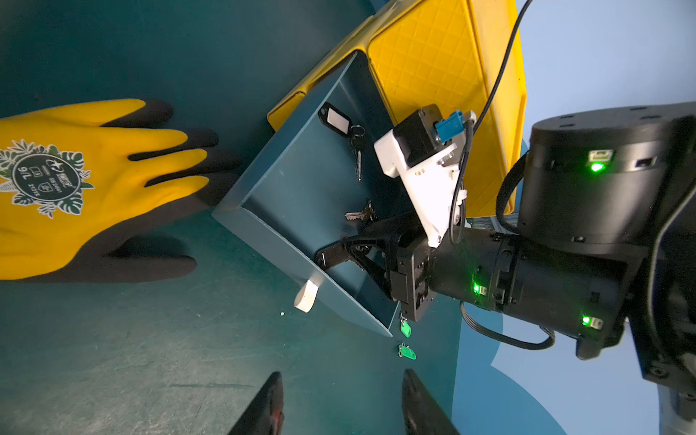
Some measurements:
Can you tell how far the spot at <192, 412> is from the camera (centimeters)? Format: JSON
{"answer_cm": 22.4}
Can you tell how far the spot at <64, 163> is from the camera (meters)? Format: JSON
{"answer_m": 0.156}
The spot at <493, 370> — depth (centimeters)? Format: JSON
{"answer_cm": 72.0}
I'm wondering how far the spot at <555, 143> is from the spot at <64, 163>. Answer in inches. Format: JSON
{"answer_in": 11.3}
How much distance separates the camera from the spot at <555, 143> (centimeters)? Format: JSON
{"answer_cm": 11.9}
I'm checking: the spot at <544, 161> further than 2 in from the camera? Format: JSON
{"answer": true}
